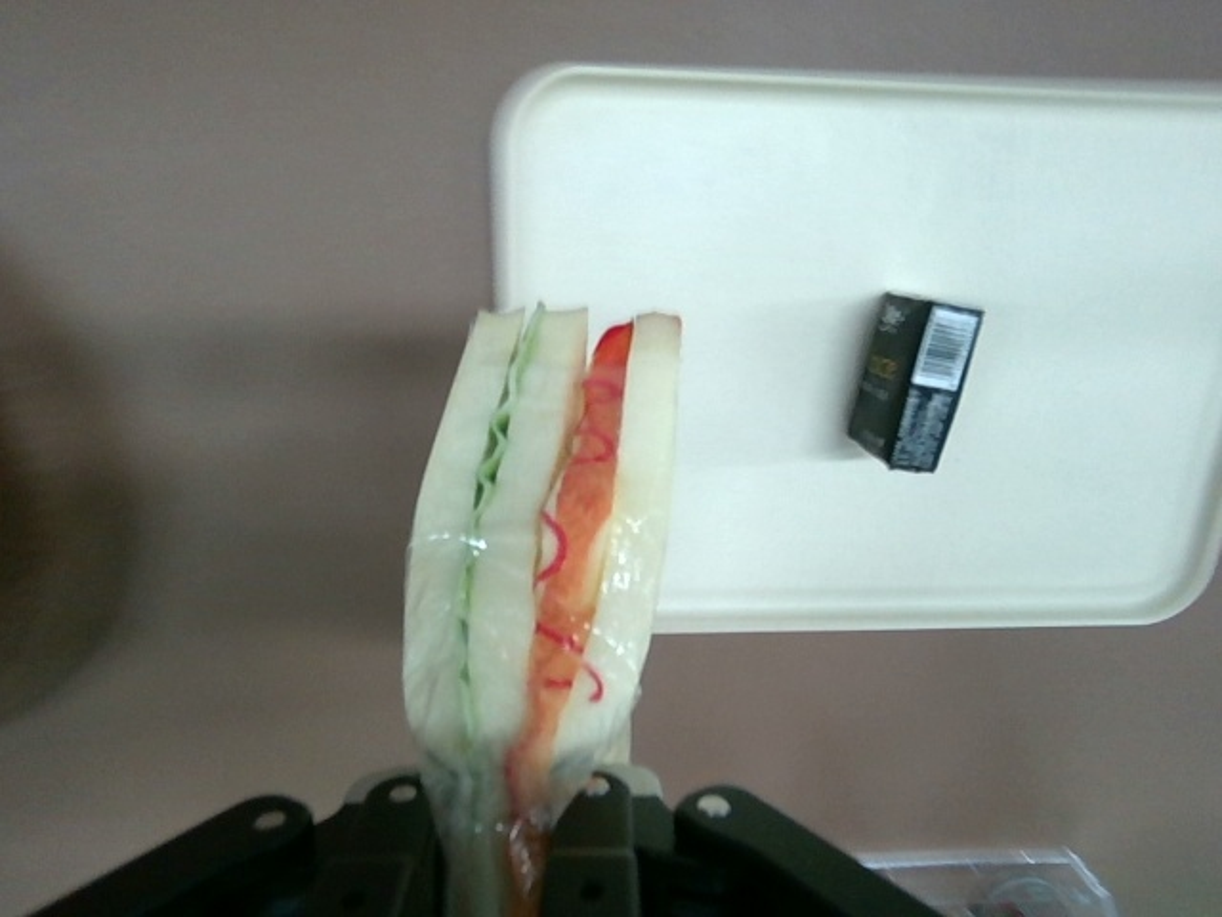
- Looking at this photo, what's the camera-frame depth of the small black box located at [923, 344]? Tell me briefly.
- Roughly 30.7cm.
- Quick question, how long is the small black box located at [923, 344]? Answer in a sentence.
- I'd say 7.1cm.
